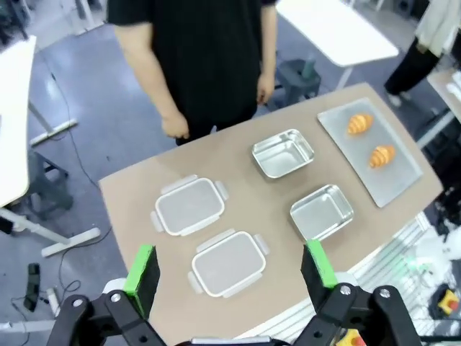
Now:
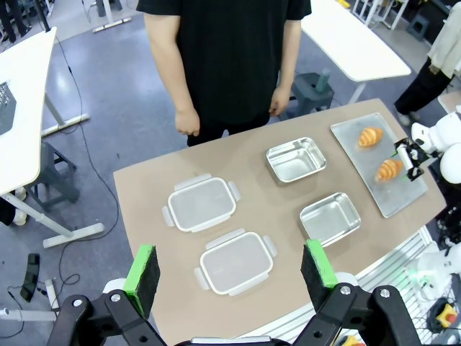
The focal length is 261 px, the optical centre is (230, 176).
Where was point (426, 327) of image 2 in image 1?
[428, 315]
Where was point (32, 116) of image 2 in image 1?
[16, 129]
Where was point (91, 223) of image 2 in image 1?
[87, 228]
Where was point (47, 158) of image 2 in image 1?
[38, 168]
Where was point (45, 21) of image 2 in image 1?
[23, 31]
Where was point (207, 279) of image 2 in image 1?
[200, 282]
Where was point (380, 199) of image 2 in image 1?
[373, 188]
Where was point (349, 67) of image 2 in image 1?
[335, 53]
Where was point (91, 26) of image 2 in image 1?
[73, 30]
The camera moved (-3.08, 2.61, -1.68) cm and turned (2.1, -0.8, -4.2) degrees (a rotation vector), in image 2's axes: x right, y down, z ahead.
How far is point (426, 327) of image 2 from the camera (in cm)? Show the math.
In image 1: (428, 315)
Lens distortion: too large to triangulate
Estimated depth ≈ 72.7 cm
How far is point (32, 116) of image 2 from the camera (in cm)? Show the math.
In image 1: (16, 129)
Lens distortion: too large to triangulate
Estimated depth ≈ 89.5 cm
